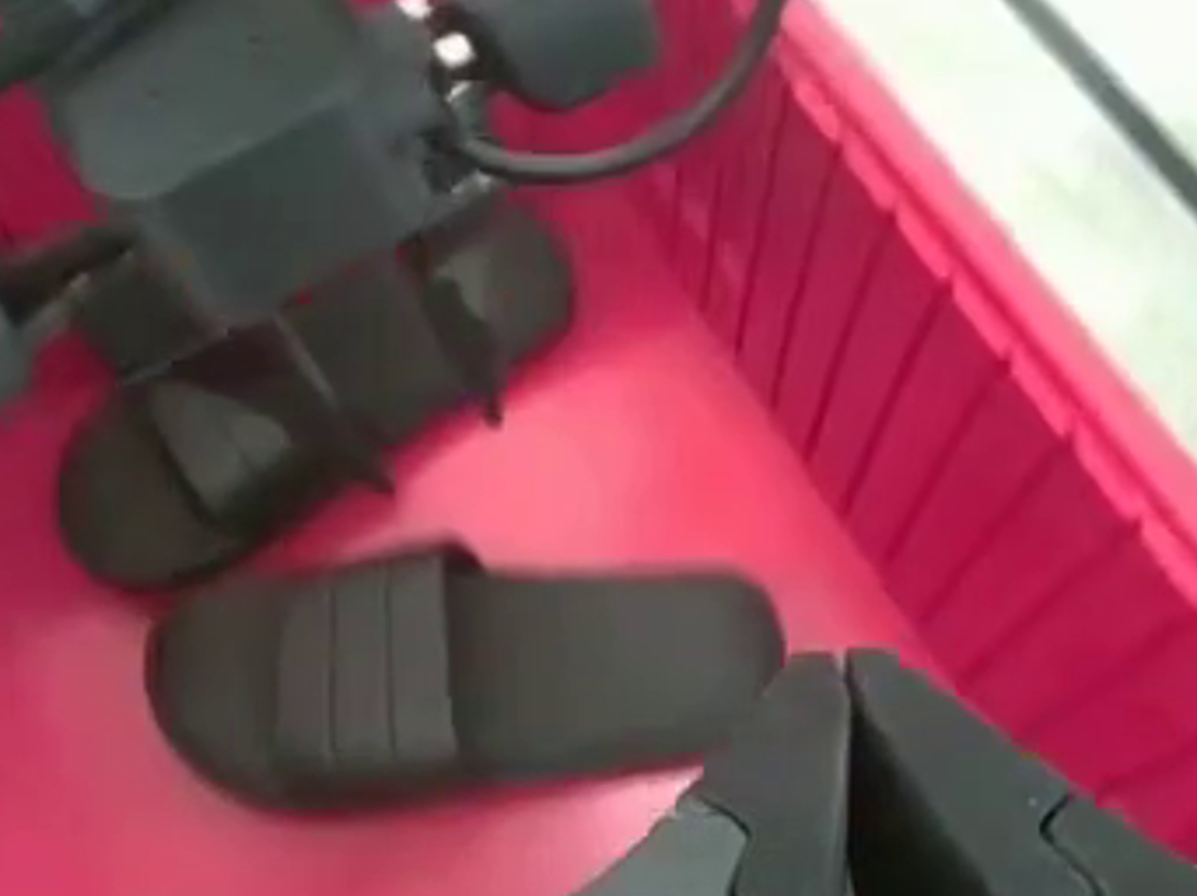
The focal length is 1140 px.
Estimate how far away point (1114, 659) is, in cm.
38.2
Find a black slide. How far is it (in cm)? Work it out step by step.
Pixel: (400, 677)
Opposite edges: (154, 707), (779, 626)
Size in the image = √((779 - 154)² + (707 - 626)²) = 630 px
True size ≈ 25.1 cm
Distance = focal length × true size / size in the image = 1140 × 25.1 / 630 = 45.4 cm
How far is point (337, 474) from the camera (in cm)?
50.1
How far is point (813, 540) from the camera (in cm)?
53.2
